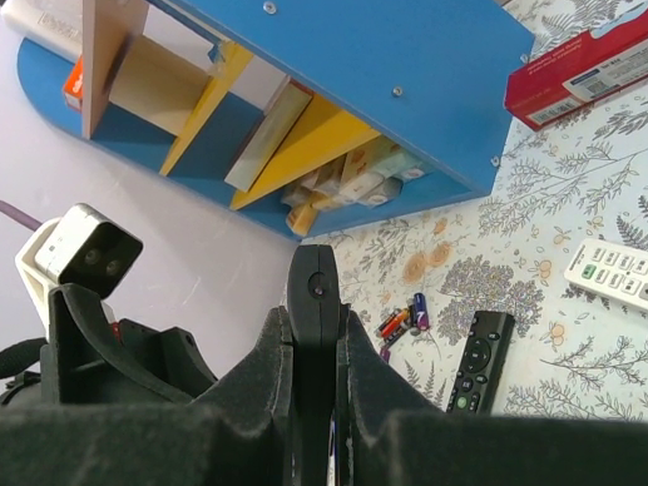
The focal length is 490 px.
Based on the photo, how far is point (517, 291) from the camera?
41.3 cm

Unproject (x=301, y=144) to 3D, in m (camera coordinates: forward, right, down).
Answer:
(0.646, -0.029, -0.128)

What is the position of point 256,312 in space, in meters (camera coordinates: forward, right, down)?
(0.896, -0.123, 0.127)

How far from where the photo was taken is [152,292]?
32.28 inches

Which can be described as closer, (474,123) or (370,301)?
(474,123)

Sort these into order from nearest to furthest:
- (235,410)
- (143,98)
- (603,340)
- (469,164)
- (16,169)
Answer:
1. (235,410)
2. (603,340)
3. (469,164)
4. (143,98)
5. (16,169)

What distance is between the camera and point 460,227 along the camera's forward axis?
1.697 feet

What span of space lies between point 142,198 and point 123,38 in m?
0.272

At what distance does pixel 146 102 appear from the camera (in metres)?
0.691

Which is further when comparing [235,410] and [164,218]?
[164,218]

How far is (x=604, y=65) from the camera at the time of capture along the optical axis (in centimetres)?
38.4

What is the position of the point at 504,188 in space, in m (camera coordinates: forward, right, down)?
(0.484, 0.177, -0.053)

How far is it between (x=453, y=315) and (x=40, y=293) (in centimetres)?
34.9

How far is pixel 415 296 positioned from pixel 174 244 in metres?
0.485

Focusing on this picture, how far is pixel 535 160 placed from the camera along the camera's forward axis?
462 mm

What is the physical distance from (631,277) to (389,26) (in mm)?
299

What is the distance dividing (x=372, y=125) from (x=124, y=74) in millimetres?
397

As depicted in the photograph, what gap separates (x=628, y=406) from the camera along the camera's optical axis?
0.967 ft

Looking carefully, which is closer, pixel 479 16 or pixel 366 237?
pixel 479 16

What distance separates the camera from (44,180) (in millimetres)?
767

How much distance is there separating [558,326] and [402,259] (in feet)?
0.792

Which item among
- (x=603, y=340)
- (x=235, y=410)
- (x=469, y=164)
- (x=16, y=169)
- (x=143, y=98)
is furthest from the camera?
(x=16, y=169)

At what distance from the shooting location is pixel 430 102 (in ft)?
1.550
